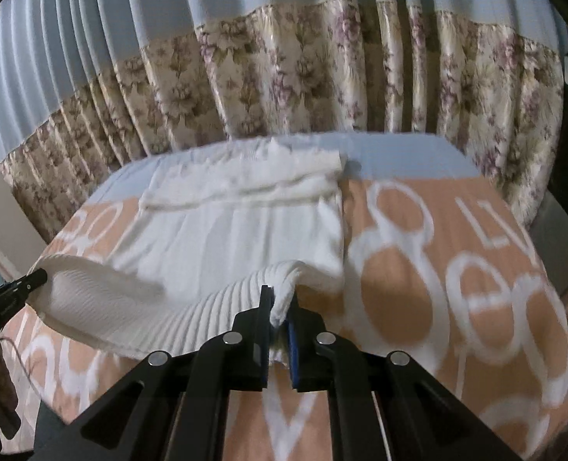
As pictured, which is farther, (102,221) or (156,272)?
(102,221)

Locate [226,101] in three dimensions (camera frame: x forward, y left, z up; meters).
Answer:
(0.723, 0.194, 0.444)

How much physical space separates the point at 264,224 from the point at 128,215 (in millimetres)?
324

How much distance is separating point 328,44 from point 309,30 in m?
0.081

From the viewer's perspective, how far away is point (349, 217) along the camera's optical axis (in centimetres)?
33.6

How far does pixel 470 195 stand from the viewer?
330mm

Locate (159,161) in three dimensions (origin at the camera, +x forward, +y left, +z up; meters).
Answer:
(0.622, 0.367, 0.207)

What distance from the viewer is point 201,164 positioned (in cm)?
52.4

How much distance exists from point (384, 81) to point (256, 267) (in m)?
0.694

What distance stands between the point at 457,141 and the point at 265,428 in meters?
0.910

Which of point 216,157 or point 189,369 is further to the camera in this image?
point 216,157

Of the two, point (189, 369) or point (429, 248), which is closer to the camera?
point (189, 369)

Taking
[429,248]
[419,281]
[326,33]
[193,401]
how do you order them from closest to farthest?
[193,401] < [419,281] < [429,248] < [326,33]

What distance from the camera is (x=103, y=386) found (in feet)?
0.566

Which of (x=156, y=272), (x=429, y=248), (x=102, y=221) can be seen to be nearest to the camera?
(x=429, y=248)

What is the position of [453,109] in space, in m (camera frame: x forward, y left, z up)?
(0.535, -0.530, 0.374)

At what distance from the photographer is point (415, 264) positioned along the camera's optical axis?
0.256m

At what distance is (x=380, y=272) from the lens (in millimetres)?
259

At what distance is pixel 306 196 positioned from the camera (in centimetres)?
37.8

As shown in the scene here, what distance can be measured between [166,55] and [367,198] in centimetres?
80.7

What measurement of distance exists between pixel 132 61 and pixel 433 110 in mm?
1103

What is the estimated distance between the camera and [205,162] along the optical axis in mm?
532

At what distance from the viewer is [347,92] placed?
0.617 meters
